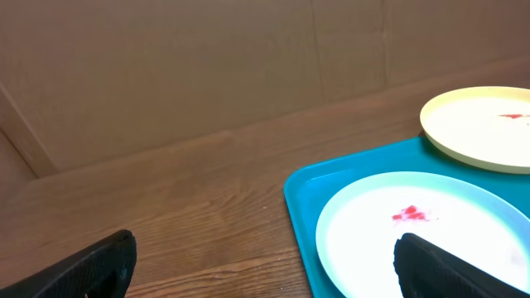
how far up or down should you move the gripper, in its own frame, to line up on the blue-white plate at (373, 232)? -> 0.129m down
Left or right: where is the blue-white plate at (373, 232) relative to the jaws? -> right
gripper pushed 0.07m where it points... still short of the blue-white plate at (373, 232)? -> yes
